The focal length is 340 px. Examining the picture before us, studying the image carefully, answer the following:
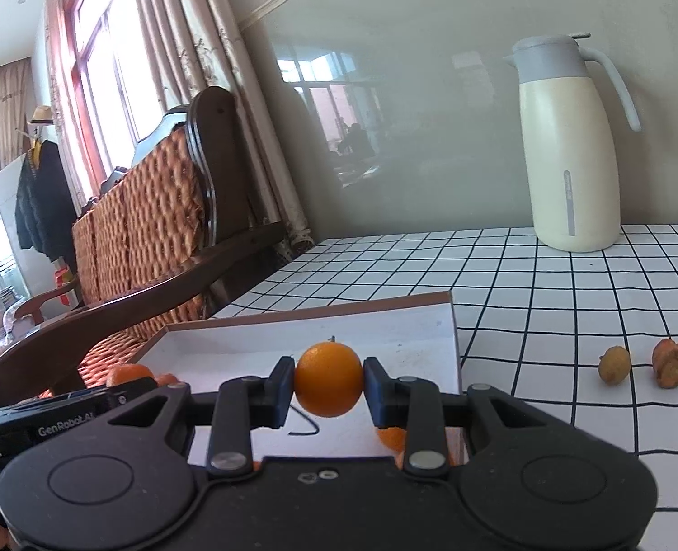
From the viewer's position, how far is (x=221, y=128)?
0.640 metres

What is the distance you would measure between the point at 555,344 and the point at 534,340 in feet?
0.066

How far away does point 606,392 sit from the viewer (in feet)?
0.553

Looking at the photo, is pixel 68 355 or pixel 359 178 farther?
pixel 359 178

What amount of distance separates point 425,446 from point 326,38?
2.270 feet

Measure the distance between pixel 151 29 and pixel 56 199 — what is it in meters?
1.617

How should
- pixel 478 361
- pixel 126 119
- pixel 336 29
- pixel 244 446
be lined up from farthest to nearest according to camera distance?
pixel 126 119, pixel 336 29, pixel 478 361, pixel 244 446

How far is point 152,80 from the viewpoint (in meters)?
0.724

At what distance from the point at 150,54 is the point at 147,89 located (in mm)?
466

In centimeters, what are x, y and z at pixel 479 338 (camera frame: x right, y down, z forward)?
(12.5, 5.5, 27.8)

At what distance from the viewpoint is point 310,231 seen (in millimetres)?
772

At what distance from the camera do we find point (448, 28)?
0.421 meters

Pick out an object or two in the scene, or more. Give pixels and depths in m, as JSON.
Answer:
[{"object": "tall cream jug", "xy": [569, 158], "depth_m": 0.310}]

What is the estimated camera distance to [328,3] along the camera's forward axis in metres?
0.498

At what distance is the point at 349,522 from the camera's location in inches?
1.63

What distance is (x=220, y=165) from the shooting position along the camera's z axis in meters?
0.642

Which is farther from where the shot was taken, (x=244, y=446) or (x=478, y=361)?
(x=478, y=361)

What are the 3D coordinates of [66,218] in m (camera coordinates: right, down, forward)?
(-1.755, -0.382, 1.629)
